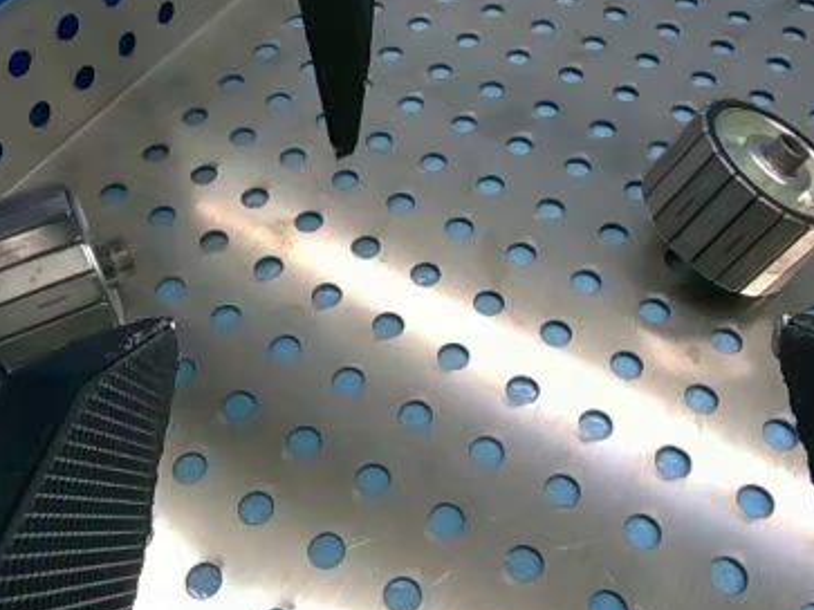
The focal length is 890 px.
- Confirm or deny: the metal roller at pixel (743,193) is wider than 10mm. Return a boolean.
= True
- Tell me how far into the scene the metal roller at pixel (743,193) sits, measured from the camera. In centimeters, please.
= 16.7
